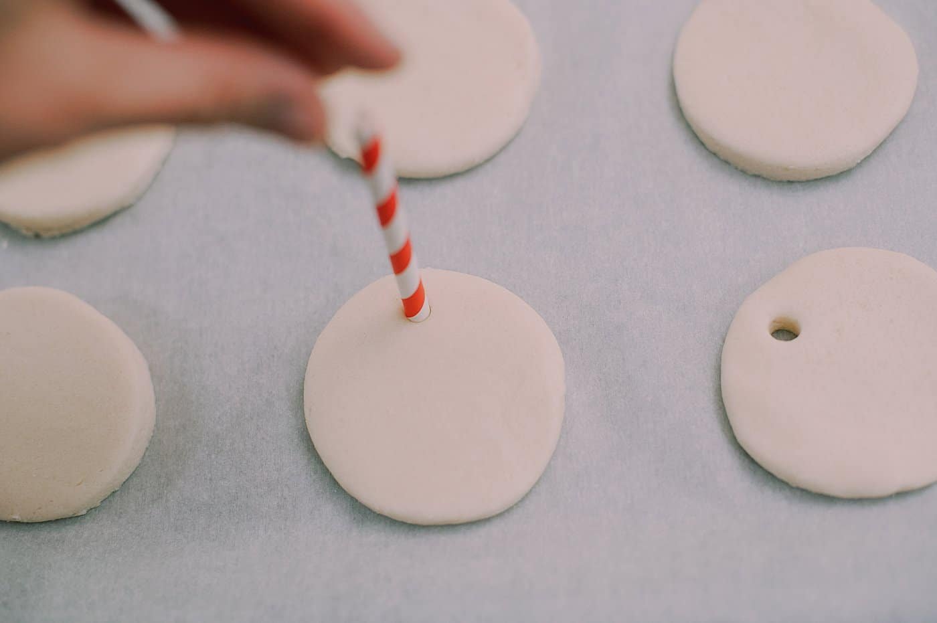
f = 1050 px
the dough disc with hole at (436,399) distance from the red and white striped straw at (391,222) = 6 cm.
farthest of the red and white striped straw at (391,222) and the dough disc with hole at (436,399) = The dough disc with hole.
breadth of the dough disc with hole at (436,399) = 7 cm.
